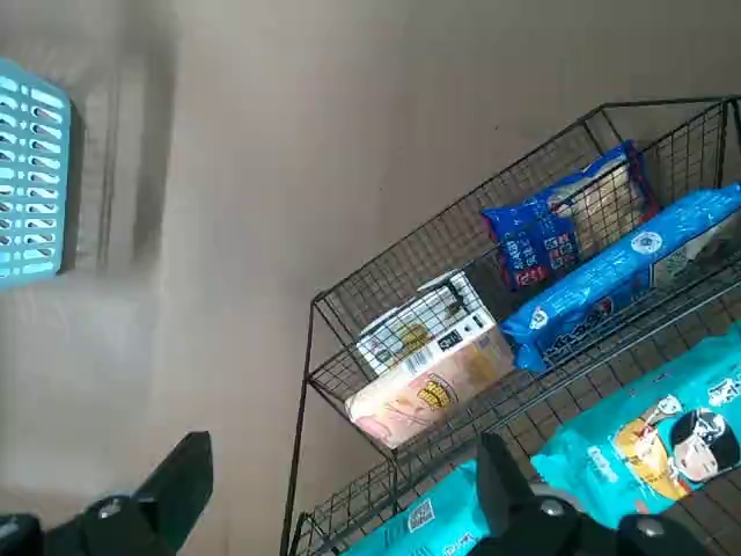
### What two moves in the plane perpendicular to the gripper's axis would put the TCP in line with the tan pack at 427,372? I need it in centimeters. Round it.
right 6 / down 5

